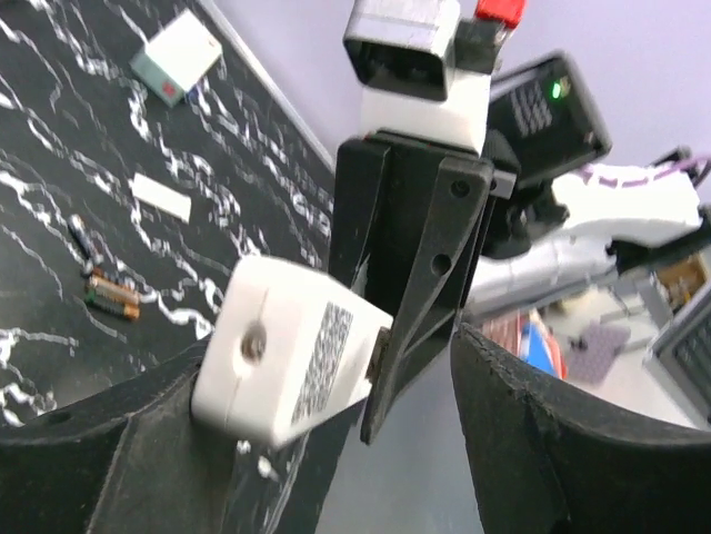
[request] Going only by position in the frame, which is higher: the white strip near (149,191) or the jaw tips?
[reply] the white strip near (149,191)
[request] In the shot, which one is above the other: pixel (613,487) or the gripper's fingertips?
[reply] the gripper's fingertips
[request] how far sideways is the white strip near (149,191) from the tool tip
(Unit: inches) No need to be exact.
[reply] 8 to the left
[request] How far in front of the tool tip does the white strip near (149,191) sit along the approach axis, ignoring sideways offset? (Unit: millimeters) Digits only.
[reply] 280
